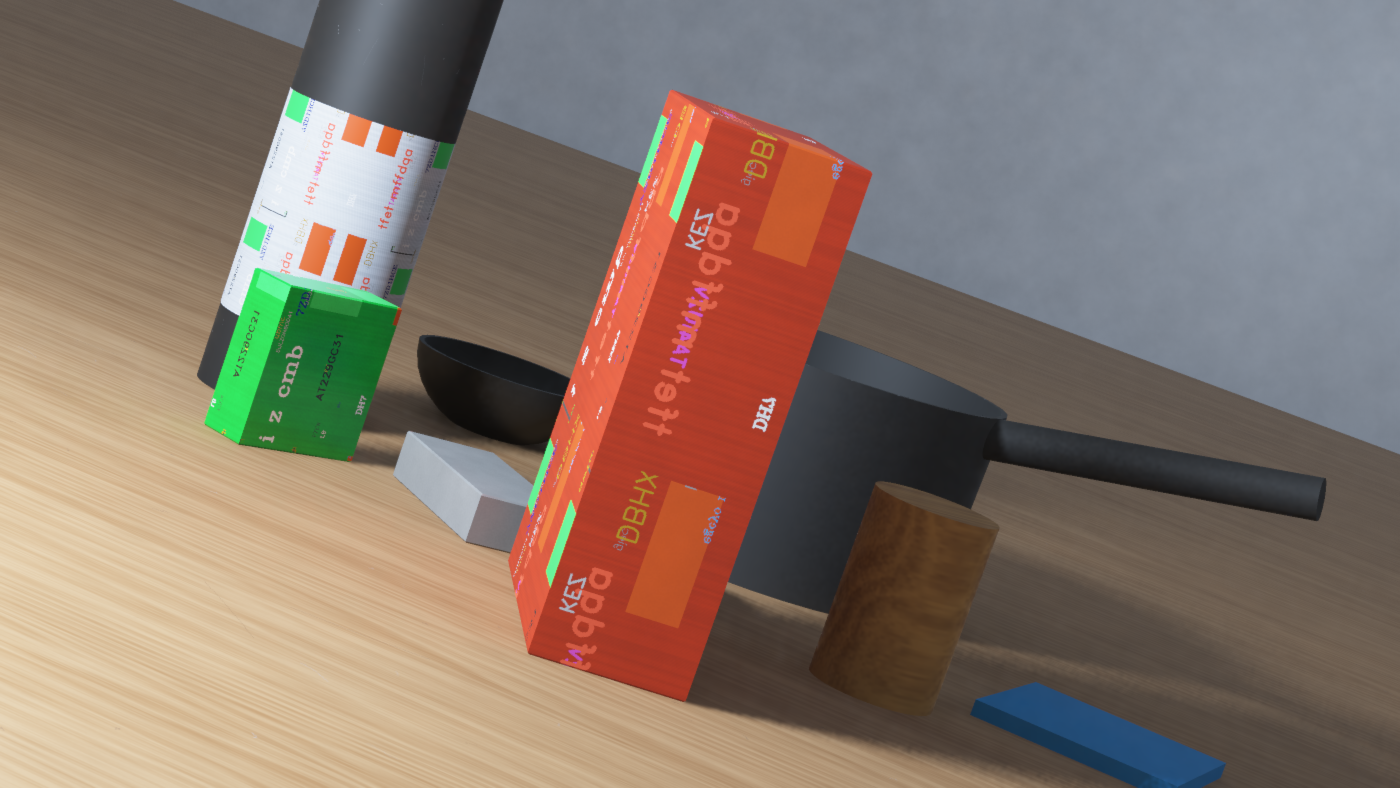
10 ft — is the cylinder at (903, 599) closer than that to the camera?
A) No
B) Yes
B
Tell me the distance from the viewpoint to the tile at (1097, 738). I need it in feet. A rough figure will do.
4 ft.
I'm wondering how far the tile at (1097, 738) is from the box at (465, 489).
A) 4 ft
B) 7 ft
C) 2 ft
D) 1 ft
D
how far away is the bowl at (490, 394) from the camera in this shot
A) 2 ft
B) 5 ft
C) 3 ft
B
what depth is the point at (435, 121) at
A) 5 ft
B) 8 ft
A
